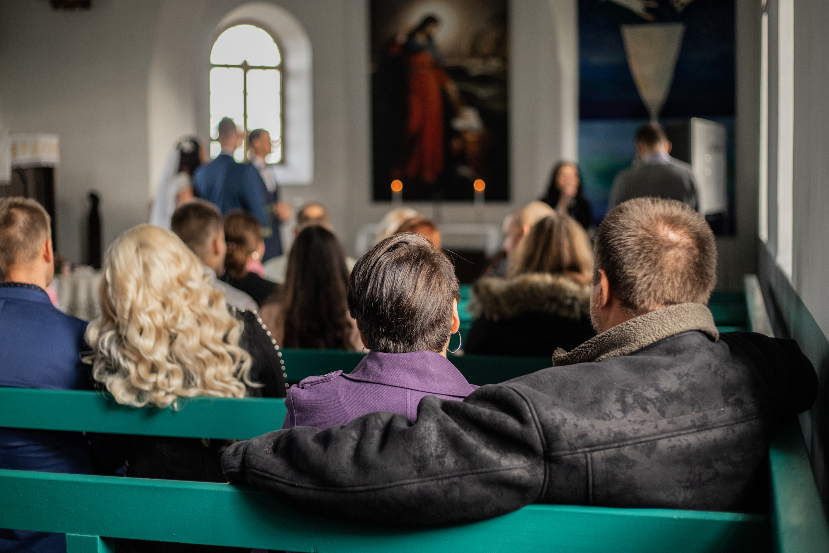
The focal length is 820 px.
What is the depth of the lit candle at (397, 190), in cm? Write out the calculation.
Edge pixels: (396, 179), (396, 204)
Real span ~ 35.1 cm
Span in the image = 204 - 179 = 25 px
Distance = focal length * real span / span in the image = 820 * 35.1 / 25 = 1151.3 cm
